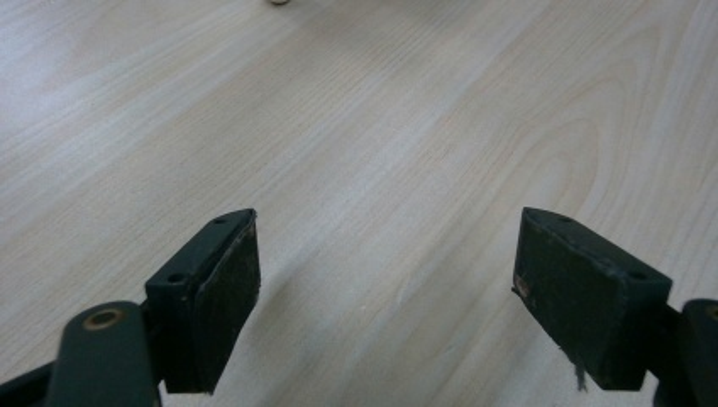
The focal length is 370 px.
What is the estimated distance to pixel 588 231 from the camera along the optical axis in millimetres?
80

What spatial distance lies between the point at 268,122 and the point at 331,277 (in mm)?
67

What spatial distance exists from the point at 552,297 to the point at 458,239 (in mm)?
45

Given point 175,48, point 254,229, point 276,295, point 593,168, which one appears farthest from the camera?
point 175,48

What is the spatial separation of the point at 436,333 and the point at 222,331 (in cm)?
6.4

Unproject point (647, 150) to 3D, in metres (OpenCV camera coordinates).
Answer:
(0.114, -0.021, 0.144)

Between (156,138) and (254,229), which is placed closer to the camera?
(254,229)

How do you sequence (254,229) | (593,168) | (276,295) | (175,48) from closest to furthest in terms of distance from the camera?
(254,229), (276,295), (593,168), (175,48)

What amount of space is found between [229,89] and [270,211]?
6.1 cm

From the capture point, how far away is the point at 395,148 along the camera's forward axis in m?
0.141

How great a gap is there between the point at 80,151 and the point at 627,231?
200mm

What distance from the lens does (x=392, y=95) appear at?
153mm

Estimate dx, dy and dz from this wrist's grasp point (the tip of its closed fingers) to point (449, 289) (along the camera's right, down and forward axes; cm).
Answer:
(1.9, 2.0, 0.3)

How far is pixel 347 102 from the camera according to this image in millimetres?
151

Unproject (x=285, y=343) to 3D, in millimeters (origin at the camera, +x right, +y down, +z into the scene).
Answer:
(-22, 41, 107)

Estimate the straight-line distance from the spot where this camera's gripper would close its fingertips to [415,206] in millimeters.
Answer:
20

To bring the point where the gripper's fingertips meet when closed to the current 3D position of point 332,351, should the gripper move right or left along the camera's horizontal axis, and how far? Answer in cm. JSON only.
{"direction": "left", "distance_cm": 1.7}

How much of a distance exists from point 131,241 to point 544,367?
5.30 inches

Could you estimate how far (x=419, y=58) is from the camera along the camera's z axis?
16.4 cm

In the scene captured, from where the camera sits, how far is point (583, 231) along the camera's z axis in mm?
80

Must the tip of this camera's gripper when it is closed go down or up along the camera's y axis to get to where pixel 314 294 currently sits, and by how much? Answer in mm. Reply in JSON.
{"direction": "down", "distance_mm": 21}

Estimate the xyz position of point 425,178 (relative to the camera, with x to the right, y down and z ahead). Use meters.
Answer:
(0.024, -0.009, 0.135)

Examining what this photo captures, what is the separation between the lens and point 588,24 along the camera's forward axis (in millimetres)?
179

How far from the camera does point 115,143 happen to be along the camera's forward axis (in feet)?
0.455

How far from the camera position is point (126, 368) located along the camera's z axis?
5.0cm

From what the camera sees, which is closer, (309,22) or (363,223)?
(363,223)
